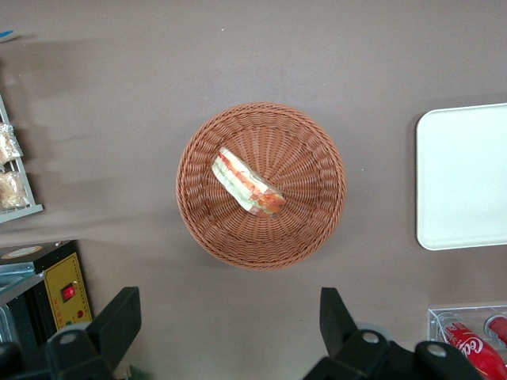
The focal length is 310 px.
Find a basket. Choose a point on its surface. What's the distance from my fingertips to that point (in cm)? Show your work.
Where the fingertips would meet: at (232, 292), depth ≈ 16.3 cm
Basket: at (282, 144), depth ≈ 56.0 cm
Ahead = object depth - fingertip depth = 56.0 - 16.3 = 39.7 cm
Right of the fingertips ≈ 6.1 cm
Down from the fingertips ≈ -14.3 cm
Distance = √(ahead² + right² + down²) = √(39.7² + 6.1² + (-14.3)²) = 42.6 cm
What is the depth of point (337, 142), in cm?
57.0
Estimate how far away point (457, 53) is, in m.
0.540
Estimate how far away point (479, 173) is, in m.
0.569
